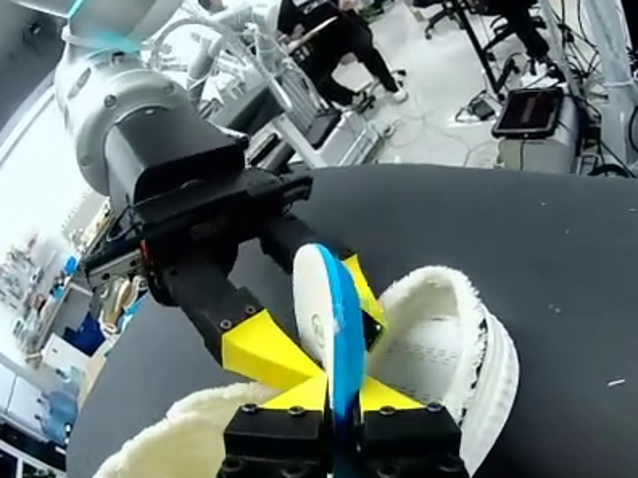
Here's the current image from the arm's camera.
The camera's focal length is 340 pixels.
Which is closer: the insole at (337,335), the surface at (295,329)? The insole at (337,335).
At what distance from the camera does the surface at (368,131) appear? 1.870 metres.
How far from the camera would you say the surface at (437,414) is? 0.077 metres.
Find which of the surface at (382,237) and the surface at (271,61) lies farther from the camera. The surface at (271,61).
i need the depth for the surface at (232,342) 0.114 metres.
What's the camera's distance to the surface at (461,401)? 0.102 metres.
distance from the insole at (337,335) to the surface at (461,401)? 0.053 metres.
